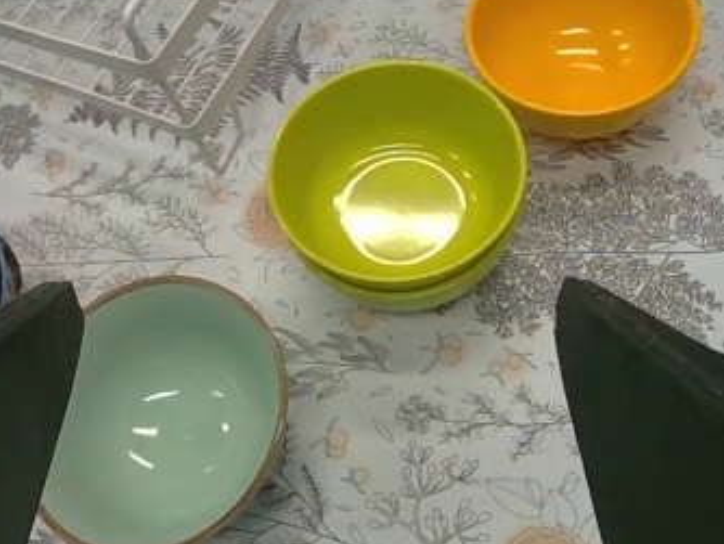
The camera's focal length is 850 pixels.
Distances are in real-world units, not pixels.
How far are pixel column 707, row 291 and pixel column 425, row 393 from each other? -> That's roughly 139 mm.
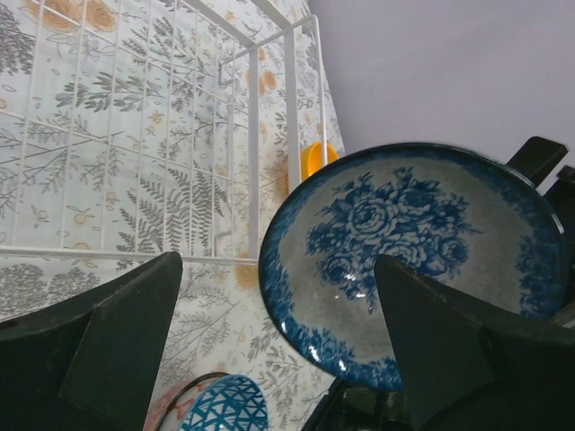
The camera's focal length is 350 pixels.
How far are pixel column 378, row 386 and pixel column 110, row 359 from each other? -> That's roughly 120 mm.
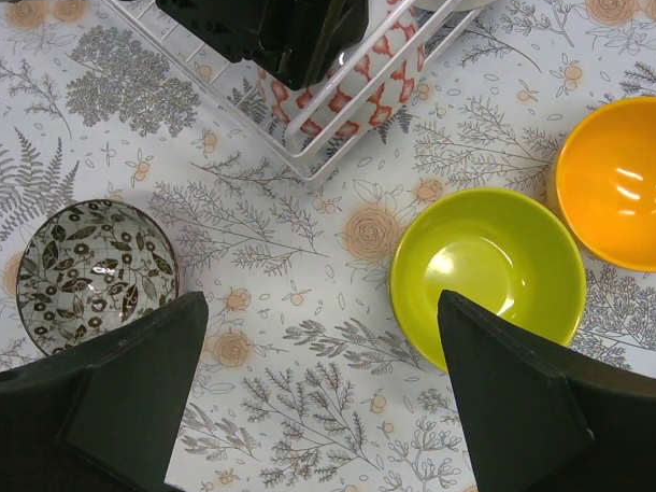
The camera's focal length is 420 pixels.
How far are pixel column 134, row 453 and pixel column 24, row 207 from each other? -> That's roughly 347 mm.
